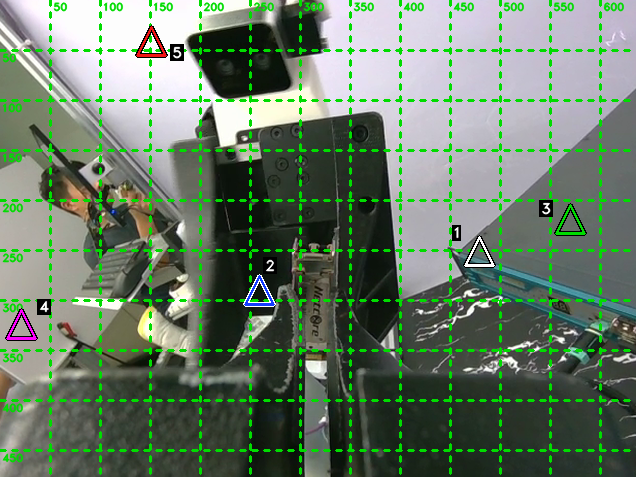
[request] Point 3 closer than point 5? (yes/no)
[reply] yes
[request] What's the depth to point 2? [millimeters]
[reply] 221 mm, roughly.
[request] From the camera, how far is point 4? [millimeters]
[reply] 2173 mm, roughly.
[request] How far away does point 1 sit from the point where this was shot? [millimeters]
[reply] 367 mm from the camera.
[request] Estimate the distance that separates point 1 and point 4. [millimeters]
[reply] The distance is about 2559 mm.
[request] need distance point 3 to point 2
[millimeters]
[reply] The distance is about 269 mm.
